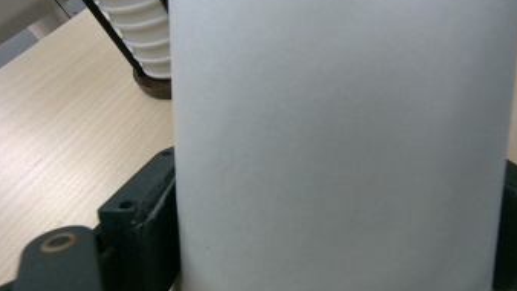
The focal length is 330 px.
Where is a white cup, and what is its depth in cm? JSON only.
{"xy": [338, 137], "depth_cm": 5.3}
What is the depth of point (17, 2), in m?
1.377
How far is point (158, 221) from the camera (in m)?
0.069
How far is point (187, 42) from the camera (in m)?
0.060
